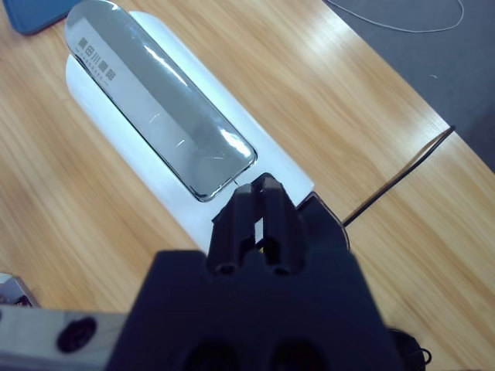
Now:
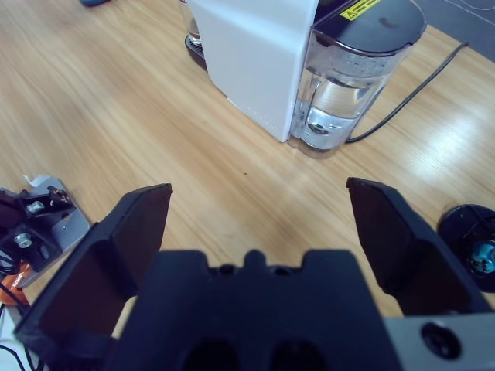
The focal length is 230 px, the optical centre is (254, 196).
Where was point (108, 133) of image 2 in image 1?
[58, 227]
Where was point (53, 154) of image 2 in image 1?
[9, 247]
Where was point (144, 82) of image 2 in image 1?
[91, 161]
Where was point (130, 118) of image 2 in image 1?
[78, 210]
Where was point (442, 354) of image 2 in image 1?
on the gripper
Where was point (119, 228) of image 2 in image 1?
on the gripper
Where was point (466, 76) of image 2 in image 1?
[438, 175]
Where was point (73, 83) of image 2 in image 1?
[16, 157]
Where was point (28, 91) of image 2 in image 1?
out of view
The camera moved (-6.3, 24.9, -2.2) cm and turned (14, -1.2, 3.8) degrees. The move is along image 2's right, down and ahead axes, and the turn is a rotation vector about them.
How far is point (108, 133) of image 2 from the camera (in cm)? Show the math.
In image 1: (58, 227)
Lens distortion: small
With the camera's turn undone = (58, 227) rotated by (-14, 1.2, -3.8) degrees = (57, 300)
Shift in y = 300 - 133 = 167 px
Pixels from centre = 300 - 196 = 104 px
Depth = (focal length * move down - pixels from centre * move ahead) / shift = (230 * 24.9 - 104 * (-2.2)) / 167 = (5727 - (-228.8)) / 167 = 5955.8 / 167 = 35.7 cm
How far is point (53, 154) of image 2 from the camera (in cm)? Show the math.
In image 1: (9, 247)
Lens distortion: too large to triangulate
Depth ~ 34.2 cm
